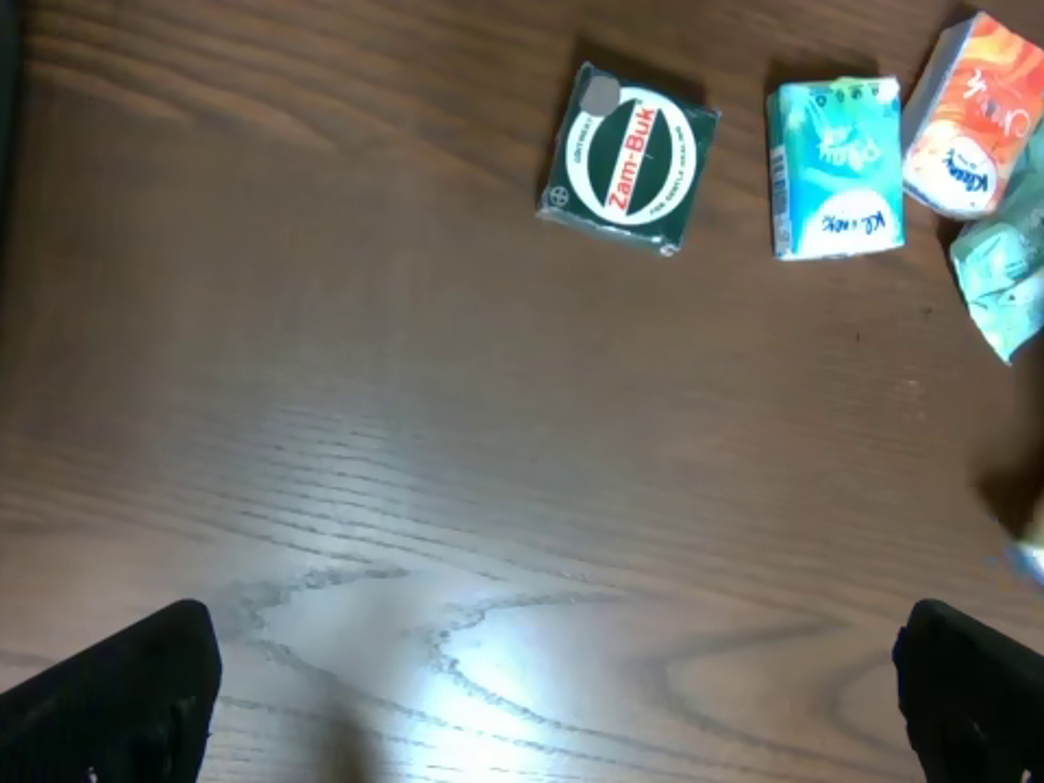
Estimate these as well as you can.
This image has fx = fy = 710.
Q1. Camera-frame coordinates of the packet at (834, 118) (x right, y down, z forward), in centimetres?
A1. 12.0, -11.7, 29.8

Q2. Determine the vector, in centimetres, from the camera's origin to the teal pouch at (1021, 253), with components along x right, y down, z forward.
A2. 20.7, -6.1, 30.8

